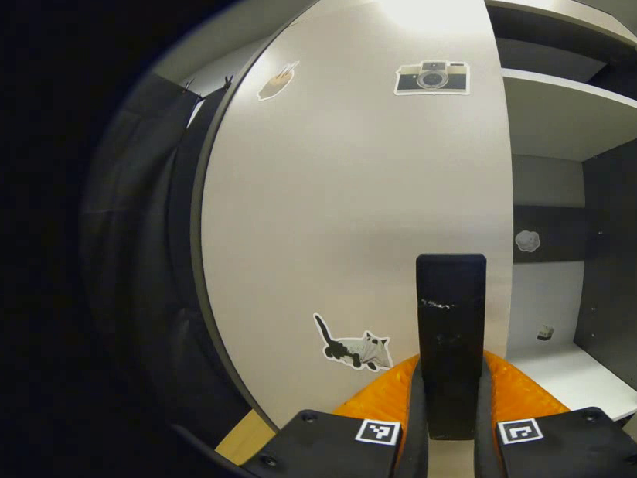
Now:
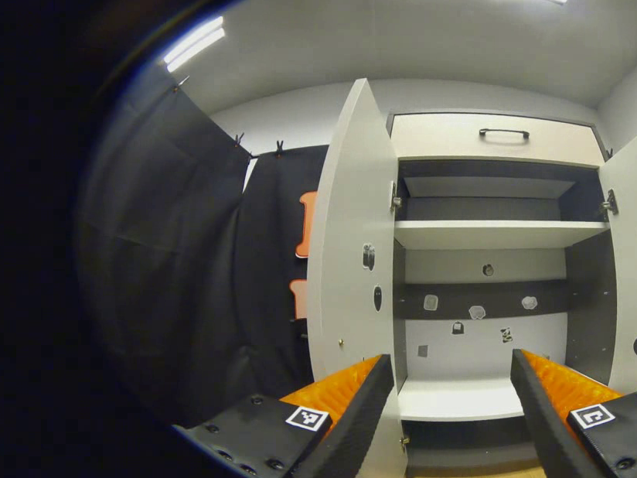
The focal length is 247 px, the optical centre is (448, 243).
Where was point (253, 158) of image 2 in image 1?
[201, 99]
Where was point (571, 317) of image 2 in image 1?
[590, 271]
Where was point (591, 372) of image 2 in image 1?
[619, 364]
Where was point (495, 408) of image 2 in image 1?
hidden
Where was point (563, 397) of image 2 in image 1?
on the gripper
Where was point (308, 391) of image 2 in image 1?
on the gripper
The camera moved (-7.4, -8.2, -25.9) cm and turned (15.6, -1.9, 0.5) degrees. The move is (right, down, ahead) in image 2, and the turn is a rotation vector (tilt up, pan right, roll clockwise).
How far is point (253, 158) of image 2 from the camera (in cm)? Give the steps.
In image 1: (201, 99)
Lens distortion: too large to triangulate
Estimated depth ~ 84.2 cm
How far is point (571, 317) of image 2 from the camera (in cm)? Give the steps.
In image 1: (590, 271)
Lens distortion: too large to triangulate
Estimated depth ~ 63.6 cm
